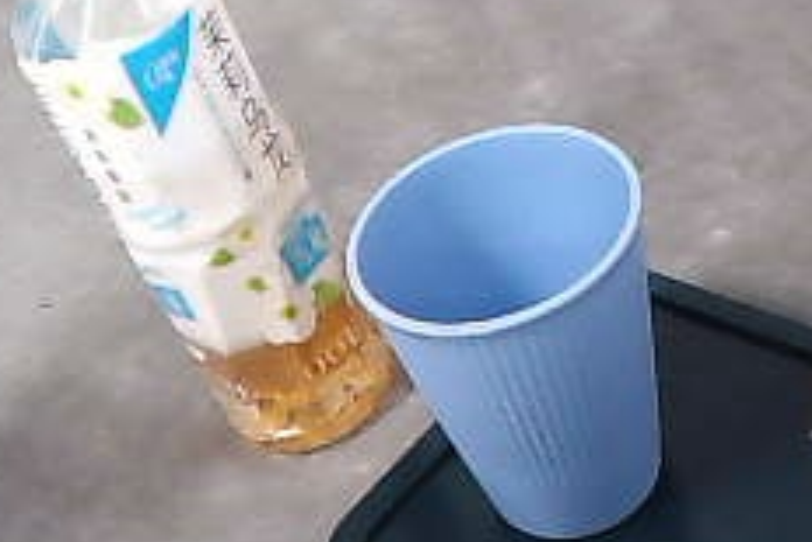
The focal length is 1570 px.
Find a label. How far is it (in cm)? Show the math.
Pixel: (166, 117)
Endpoints: (117, 227), (287, 130)
Span in pixels = √((287 - 117)² + (227 - 130)²) = 196 px
Actual span ≈ 5.8 cm
Depth = focal length × actual span / span in pixels = 1570 × 5.8 / 196 = 46.5 cm
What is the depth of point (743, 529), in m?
0.464
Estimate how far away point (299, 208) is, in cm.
48.6
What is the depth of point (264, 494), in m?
0.536
